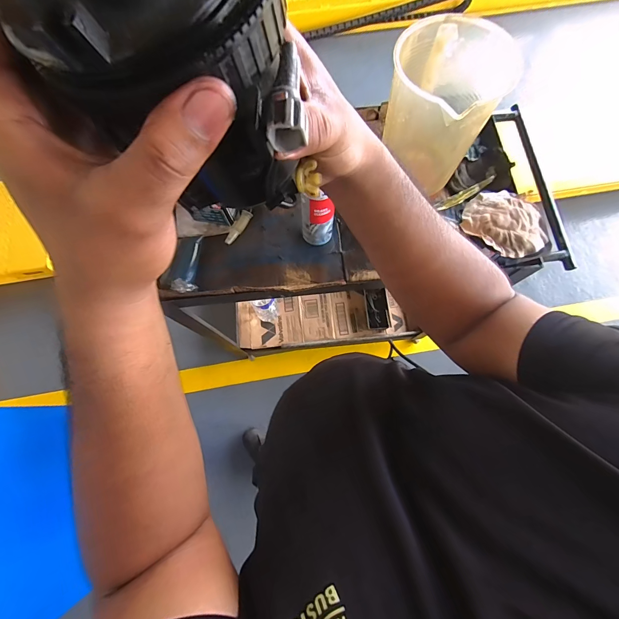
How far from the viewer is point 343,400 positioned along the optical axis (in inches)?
14.03

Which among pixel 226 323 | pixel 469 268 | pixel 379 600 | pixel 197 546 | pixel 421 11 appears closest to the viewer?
pixel 379 600

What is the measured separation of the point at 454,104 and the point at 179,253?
2.187 feet

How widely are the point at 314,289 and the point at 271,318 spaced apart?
0.830 meters

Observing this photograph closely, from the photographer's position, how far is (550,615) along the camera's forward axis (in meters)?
0.138

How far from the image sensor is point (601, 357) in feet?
0.760

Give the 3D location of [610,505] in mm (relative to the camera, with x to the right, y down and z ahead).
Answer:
(146, 95, 155)

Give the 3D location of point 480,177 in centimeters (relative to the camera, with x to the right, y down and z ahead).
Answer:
(39.7, -30.5, 74.4)

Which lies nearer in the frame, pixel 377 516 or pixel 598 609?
pixel 598 609

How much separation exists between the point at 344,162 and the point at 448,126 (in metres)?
0.424

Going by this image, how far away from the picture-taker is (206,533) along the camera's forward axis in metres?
0.274

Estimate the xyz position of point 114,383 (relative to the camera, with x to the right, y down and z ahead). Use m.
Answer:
(-0.111, 0.043, 0.182)

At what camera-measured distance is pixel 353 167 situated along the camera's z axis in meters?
0.222

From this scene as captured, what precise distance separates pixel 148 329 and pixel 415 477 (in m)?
0.198

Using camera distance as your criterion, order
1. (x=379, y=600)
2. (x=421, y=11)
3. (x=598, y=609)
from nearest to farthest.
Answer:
(x=598, y=609)
(x=379, y=600)
(x=421, y=11)

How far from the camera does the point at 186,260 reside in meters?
0.715

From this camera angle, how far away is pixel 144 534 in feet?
0.727

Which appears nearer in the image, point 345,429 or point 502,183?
point 345,429

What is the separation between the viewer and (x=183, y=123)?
0.111 meters

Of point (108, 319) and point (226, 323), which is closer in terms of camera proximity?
point (108, 319)

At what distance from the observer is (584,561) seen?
0.147 metres

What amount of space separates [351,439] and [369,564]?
0.107m

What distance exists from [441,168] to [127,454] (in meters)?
0.746
